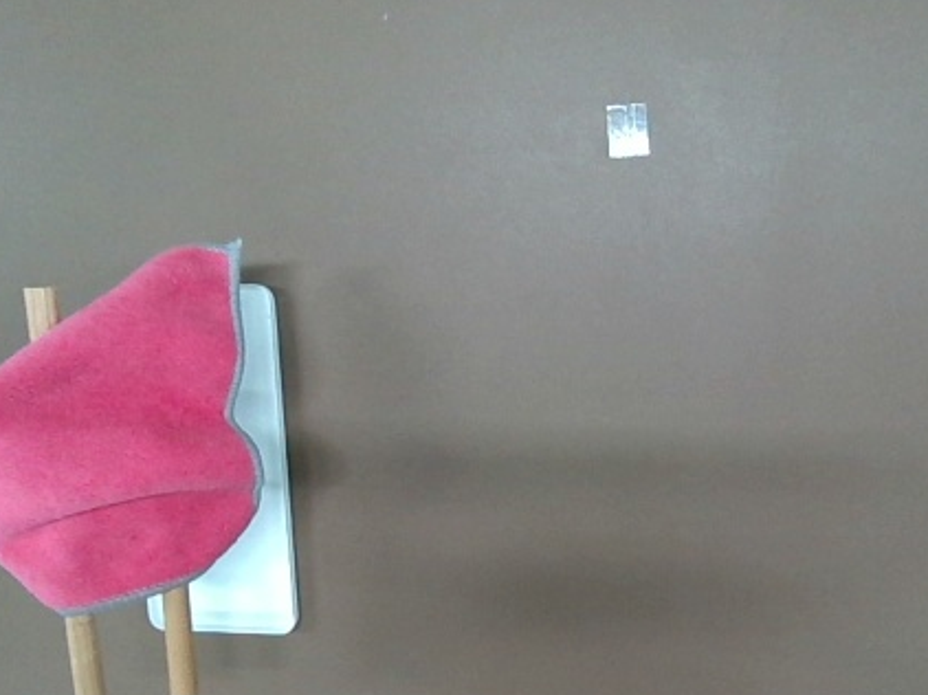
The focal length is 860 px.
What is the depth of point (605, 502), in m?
0.563
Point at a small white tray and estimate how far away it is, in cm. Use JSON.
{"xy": [247, 594], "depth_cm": 59.1}
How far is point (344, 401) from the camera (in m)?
0.563
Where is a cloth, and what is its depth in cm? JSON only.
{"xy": [95, 462], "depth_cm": 43.1}
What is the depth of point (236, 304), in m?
0.483
